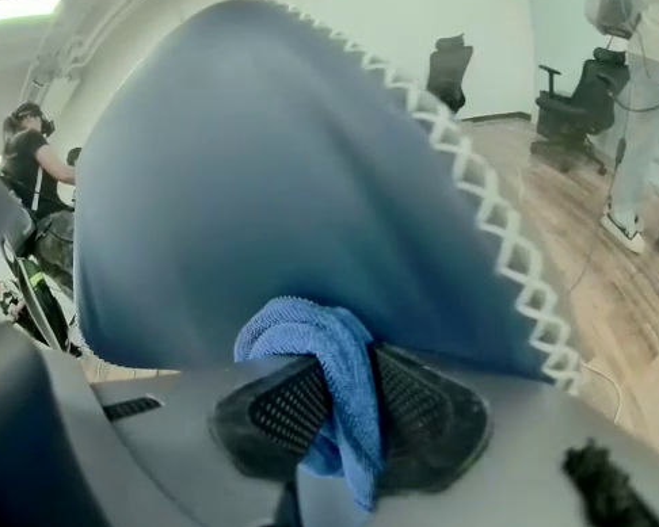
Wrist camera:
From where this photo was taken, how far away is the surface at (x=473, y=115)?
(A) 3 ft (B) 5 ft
(B)

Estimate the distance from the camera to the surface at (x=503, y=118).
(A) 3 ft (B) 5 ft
(B)

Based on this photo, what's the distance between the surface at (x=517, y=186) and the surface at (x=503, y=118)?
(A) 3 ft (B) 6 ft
(B)

